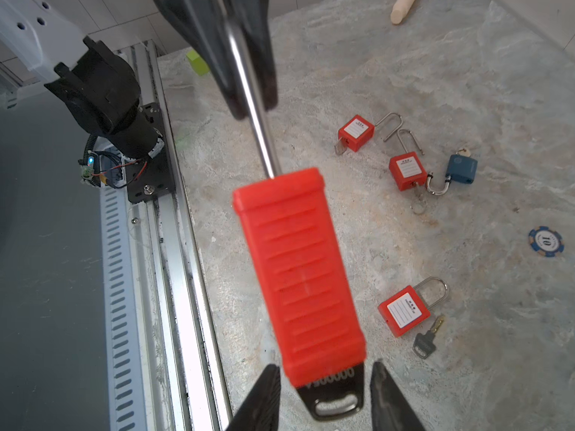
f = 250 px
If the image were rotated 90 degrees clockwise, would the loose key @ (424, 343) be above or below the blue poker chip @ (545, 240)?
Above
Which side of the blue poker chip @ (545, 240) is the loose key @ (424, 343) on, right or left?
Left
